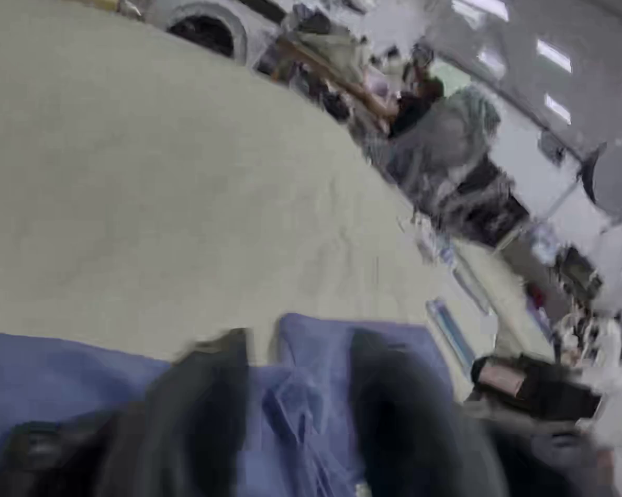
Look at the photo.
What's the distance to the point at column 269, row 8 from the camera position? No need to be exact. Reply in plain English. Measured from the camera, the point at column 269, row 8 is 1.01 m away.
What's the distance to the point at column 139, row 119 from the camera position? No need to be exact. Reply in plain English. Measured from the camera, the point at column 139, row 119 is 0.32 m away.
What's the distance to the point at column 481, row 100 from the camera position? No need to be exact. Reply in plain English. Measured from the camera, the point at column 481, row 100 is 1.20 m away.
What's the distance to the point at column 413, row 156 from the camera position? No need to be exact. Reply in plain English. Measured from the camera, the point at column 413, row 156 is 1.47 m away.
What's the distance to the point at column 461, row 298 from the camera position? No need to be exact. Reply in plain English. Measured from the camera, the point at column 461, row 298 is 0.67 m away.
